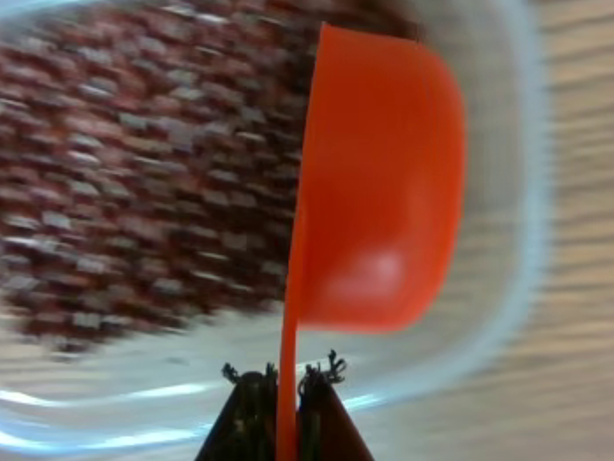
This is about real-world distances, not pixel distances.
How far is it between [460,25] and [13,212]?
147mm

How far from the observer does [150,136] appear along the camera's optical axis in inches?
6.25

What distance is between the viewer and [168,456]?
0.797 ft

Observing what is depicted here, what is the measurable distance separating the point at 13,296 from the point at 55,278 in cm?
1.3

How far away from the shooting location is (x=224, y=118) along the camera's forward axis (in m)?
0.161

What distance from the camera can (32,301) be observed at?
16.2 cm

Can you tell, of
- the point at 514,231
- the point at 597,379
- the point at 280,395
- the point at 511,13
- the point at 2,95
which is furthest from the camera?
the point at 597,379

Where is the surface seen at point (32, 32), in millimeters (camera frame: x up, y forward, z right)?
(52, 146, -72)

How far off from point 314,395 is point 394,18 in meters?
0.112

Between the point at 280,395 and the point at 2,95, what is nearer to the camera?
the point at 280,395

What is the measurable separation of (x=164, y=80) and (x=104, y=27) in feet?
0.067

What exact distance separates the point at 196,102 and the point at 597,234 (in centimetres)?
15.5

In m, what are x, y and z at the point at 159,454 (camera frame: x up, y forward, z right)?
(-0.093, 0.243, -0.062)

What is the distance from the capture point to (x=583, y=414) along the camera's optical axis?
0.249 metres

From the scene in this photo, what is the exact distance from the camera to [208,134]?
6.36 inches

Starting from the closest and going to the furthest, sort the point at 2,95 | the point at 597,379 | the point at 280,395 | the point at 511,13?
the point at 280,395
the point at 2,95
the point at 511,13
the point at 597,379

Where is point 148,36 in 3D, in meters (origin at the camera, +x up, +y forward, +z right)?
(0.053, 0.150, -0.043)

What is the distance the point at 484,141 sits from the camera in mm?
197

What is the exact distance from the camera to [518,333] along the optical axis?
230 millimetres

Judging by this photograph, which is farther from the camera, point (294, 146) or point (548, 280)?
point (548, 280)

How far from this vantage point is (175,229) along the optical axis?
0.166 m

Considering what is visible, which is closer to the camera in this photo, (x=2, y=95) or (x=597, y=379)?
(x=2, y=95)
